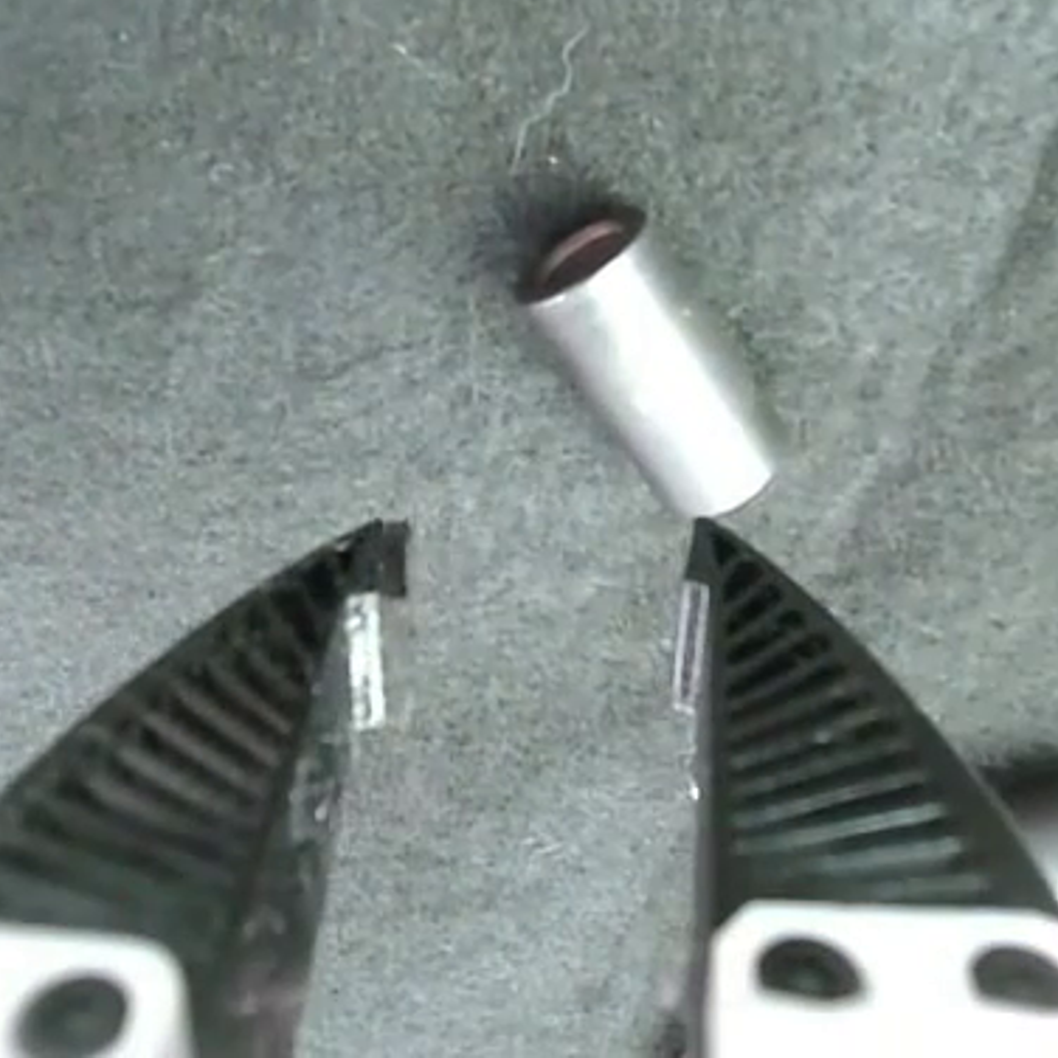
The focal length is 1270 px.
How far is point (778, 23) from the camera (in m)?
0.140
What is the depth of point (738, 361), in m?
0.152
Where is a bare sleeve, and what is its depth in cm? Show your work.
Location: (651, 364)
Endpoints: (563, 235), (746, 501)
Span in pixels = sqrt((746 - 563)^2 + (501 - 235)^2) = 323 px
Actual span ≈ 3.9 cm
Distance = focal length * actual span / span in pixels = 1270 * 3.9 / 323 = 15.3 cm
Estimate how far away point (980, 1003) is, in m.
0.075
